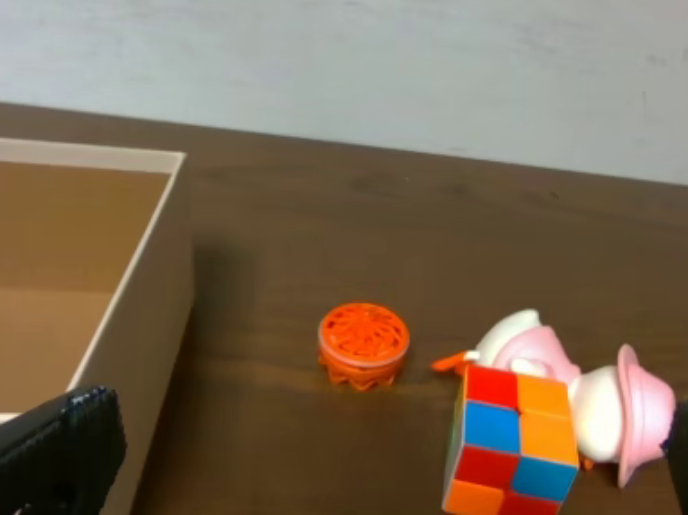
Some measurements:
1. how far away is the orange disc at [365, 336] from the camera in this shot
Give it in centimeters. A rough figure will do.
33 centimeters
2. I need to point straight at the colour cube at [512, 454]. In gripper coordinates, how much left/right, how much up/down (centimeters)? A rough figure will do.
right 5 centimeters and down 12 centimeters
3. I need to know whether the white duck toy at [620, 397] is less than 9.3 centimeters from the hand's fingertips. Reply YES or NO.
NO
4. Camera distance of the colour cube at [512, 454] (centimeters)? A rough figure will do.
24 centimeters
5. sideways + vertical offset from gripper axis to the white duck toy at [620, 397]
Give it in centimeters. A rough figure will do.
right 11 centimeters and down 12 centimeters
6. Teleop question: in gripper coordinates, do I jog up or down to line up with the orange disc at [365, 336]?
down
